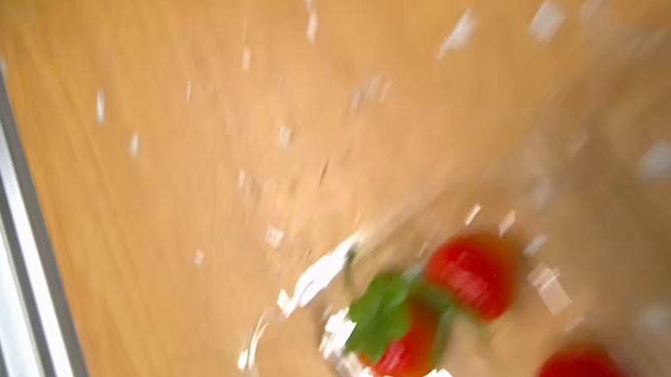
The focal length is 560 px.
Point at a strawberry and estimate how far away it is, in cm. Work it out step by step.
Pixel: (471, 269)
Edge pixels: (457, 301), (500, 238)
Span in the image = sqrt((500 - 457)^2 + (301 - 238)^2) = 76 px
True span ≈ 2.3 cm
Depth = focal length * true span / span in the image = 560 * 2.3 / 76 = 16.9 cm
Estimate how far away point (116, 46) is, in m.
0.245
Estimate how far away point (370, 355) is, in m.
0.179
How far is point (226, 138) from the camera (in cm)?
21.9
